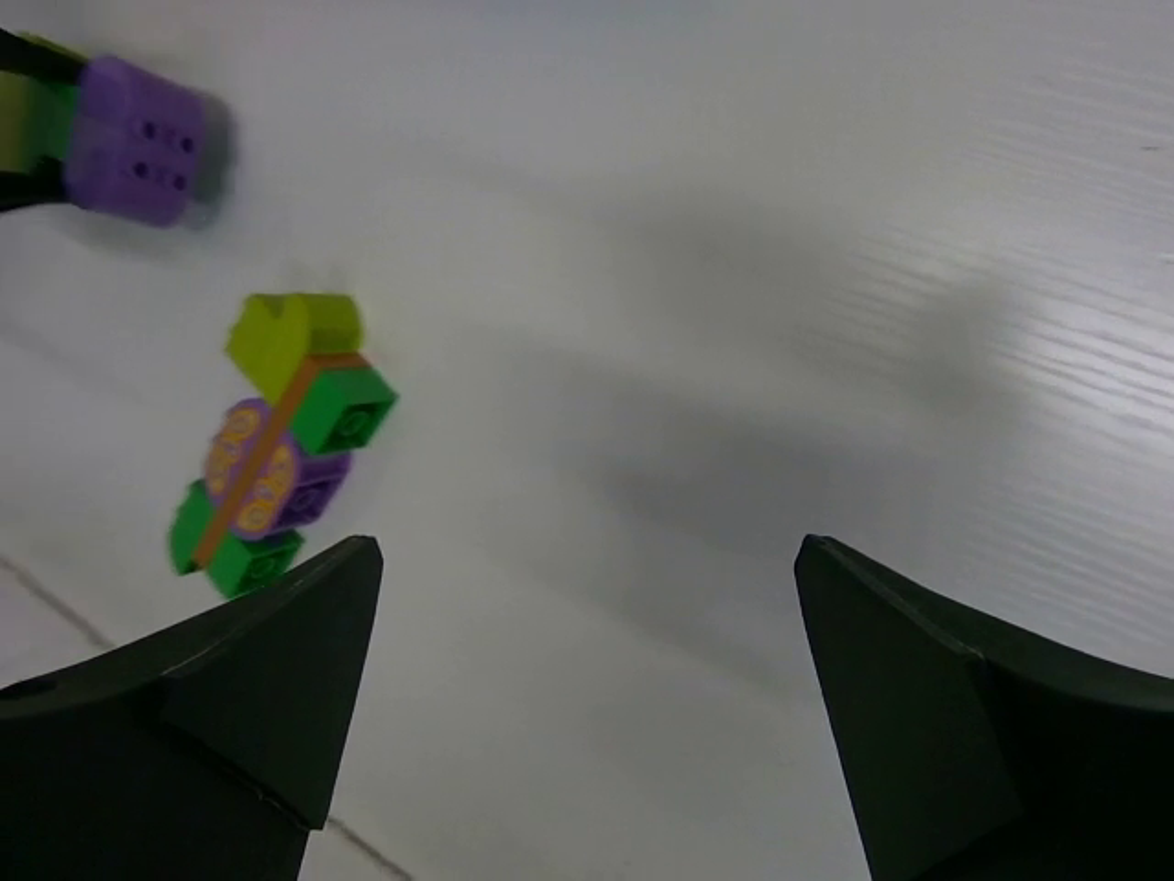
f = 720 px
Cutting a strip off one side of this photo to lose the purple brick located at (140, 127) but keep the green brick located at (343, 408), which side should I cut, left or right?
left
If the green brick located at (343, 408) stays put and the purple brick located at (140, 127) is nudged sideways toward it, is the purple brick located at (140, 127) nudged left or right?
right
